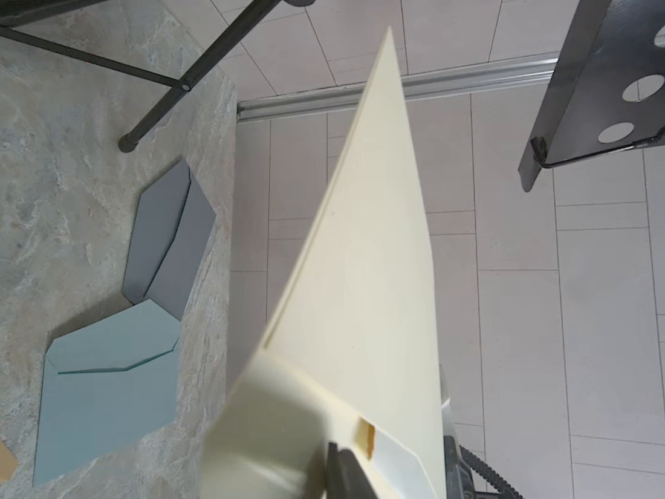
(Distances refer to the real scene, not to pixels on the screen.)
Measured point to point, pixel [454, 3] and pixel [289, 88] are 12.6 in apart.
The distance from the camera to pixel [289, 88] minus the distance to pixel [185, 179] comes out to 7.0 in.
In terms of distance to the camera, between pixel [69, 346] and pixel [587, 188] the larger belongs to pixel [587, 188].
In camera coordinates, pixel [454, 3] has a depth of 22.3 in.
